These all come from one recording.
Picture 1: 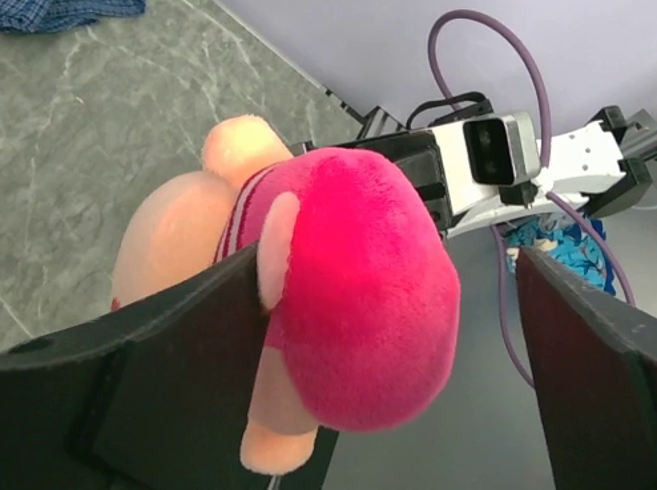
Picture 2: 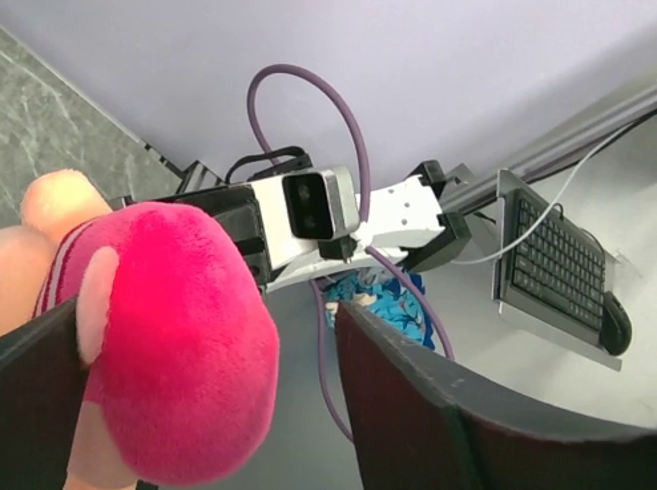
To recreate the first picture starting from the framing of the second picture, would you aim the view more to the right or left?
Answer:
Left
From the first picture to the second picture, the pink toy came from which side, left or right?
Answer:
Right
